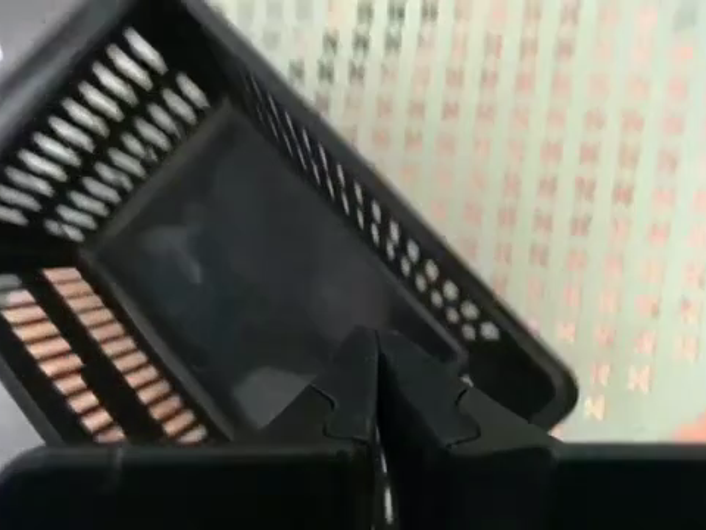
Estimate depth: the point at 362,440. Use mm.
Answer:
60 mm
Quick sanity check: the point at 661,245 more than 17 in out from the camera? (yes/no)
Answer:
no
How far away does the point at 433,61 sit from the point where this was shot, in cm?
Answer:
32 cm
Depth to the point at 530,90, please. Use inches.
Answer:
12 in
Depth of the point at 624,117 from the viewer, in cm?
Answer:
29 cm
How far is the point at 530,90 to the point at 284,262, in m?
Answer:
0.19 m
